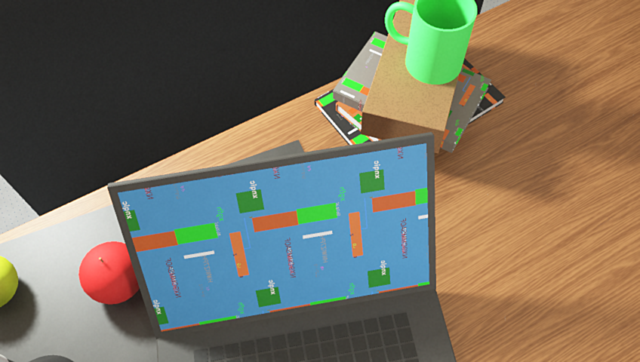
**Question:** For the surface at (x=405, y=351) and the surface at (x=483, y=19), which is farther from the camera?
**Answer:** the surface at (x=483, y=19)

**Question:** For the surface at (x=365, y=79) and the mug at (x=433, y=44), which is farther from the camera?
**Answer:** the surface at (x=365, y=79)

**Question:** For the surface at (x=469, y=86) and the surface at (x=362, y=188), which is farther from the camera?
**Answer:** the surface at (x=469, y=86)

**Question:** Report the depth value at the surface at (x=493, y=197). In inches, please. A rough figure will do.
**Answer:** about 33 inches

**Question:** what is distance of the surface at (x=515, y=194) to the camera
In inches, please. A rough figure will do.
**Answer:** about 33 inches

